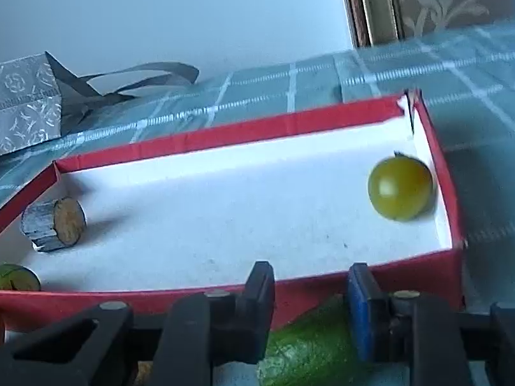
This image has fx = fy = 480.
- So how far away from us is the green tomato in this picture? (Unit: millimetres)
- 245 mm.
- Not the length, the width: how wide is the green tomato? (Unit: millimetres)
- 36 mm.
